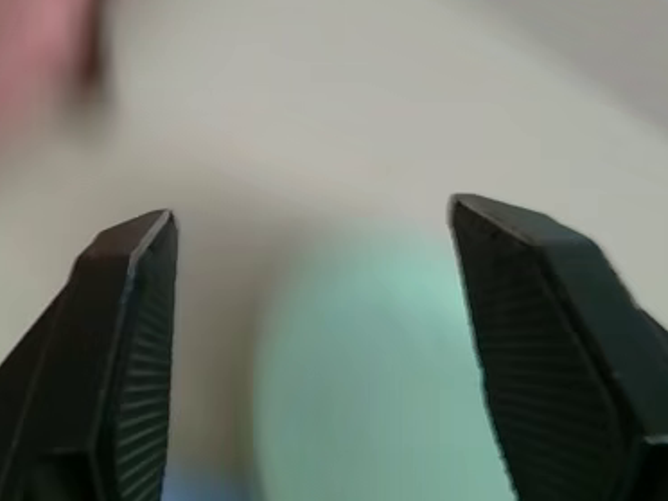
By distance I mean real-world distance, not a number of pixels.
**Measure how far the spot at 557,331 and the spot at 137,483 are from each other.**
Approx. 0.044 m.

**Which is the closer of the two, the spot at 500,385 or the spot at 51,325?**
The spot at 51,325.

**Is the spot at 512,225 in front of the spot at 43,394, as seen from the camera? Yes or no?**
No.

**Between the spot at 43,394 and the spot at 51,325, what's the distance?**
Approx. 0.008 m.

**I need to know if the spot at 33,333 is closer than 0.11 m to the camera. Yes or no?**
Yes.

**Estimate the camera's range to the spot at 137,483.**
Approx. 0.071 m.

